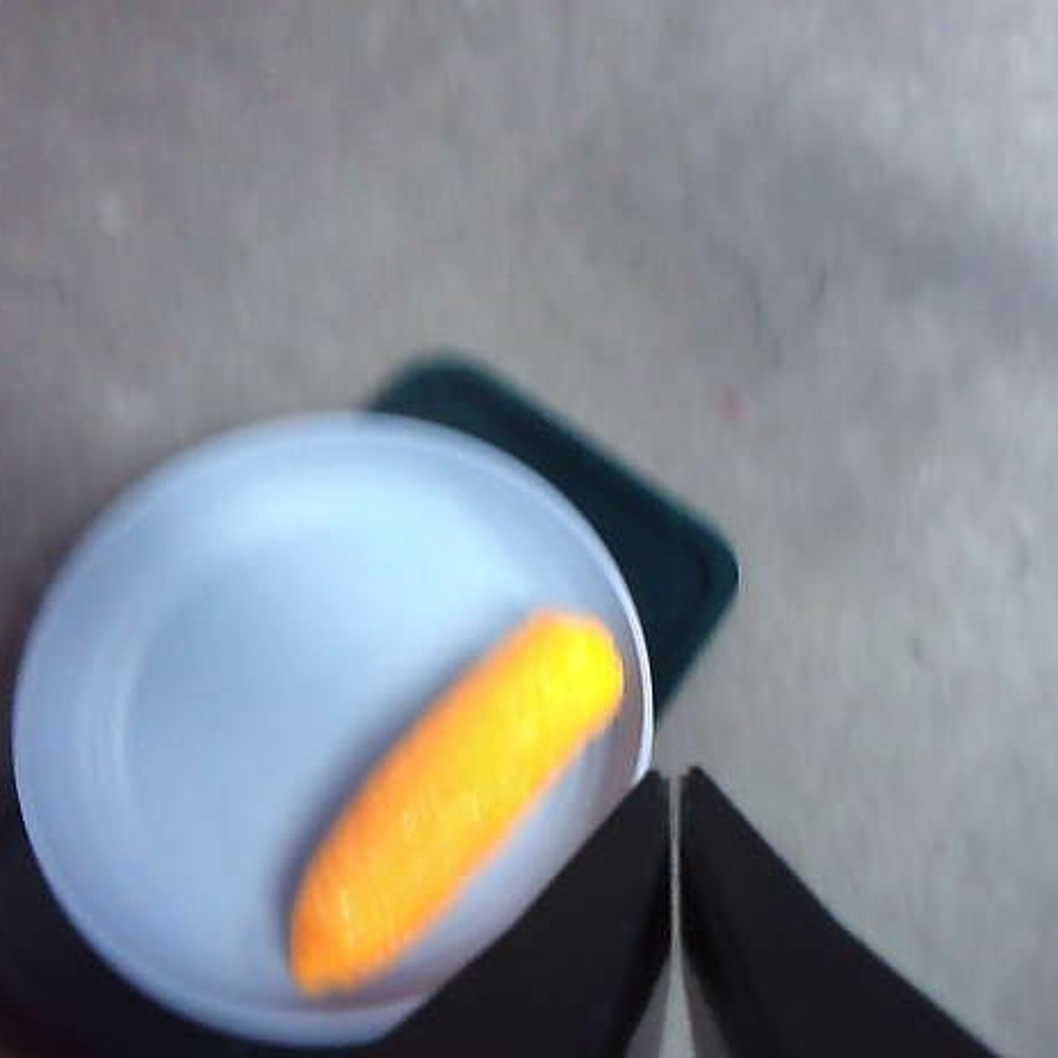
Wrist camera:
Q: How long is the carrot, measured along its longest visible side? I need it in inches. Leave out the unit.
A: 5.8
Q: Can you measure the plate at (251,625) to the carrot at (479,758)? I need it in inches. Leave out the unit.
A: 4.3
Q: In this picture, how far from the camera is the plate? I need it in inches. Leave out the unit.
A: 15.0
